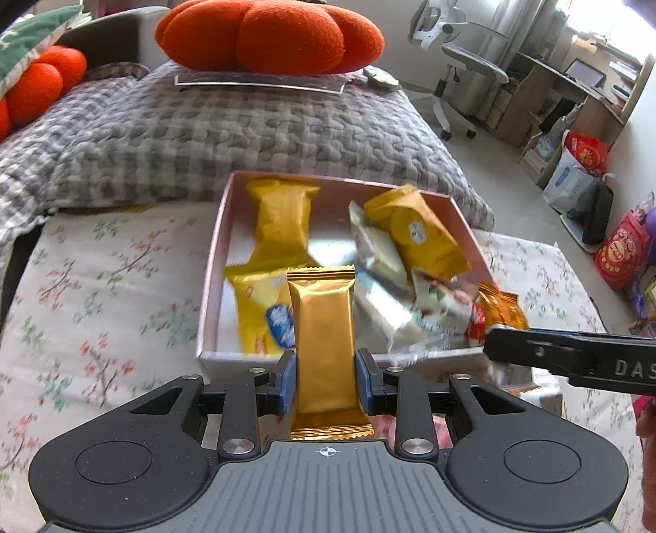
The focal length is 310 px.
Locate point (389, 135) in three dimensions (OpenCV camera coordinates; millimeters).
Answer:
(77, -186, 351)

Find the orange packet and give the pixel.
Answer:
[502,311]

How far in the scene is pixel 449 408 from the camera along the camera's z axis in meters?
0.088

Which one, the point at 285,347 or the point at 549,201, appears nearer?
the point at 285,347

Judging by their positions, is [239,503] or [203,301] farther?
[203,301]

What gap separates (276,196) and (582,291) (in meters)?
0.504

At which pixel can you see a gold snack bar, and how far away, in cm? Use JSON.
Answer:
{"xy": [323, 340], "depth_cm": 15.4}

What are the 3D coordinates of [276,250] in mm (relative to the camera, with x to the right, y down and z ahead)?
(-42, -26, 243)

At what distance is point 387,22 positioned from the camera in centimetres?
147.6

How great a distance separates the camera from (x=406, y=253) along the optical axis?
29.2 centimetres

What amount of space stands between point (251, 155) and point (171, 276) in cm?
15.1

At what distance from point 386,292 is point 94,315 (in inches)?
9.81

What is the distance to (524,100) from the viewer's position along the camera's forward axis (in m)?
1.546

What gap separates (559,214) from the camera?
52.41 inches

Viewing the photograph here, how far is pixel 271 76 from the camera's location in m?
0.344

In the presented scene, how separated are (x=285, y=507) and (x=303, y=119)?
368 millimetres

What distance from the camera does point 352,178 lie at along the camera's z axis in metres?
0.327

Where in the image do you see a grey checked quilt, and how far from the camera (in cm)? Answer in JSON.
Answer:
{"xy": [204, 131], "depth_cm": 28.3}

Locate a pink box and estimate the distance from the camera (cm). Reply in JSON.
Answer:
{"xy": [213, 262], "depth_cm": 22.1}

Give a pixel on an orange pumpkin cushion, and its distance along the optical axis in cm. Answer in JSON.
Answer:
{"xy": [270, 37], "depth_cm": 27.3}

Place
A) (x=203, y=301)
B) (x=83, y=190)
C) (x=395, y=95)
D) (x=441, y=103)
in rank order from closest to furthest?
(x=203, y=301) < (x=83, y=190) < (x=395, y=95) < (x=441, y=103)

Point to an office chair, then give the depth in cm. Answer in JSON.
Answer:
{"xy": [458, 61], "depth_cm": 112.0}

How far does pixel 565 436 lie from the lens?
5.2cm
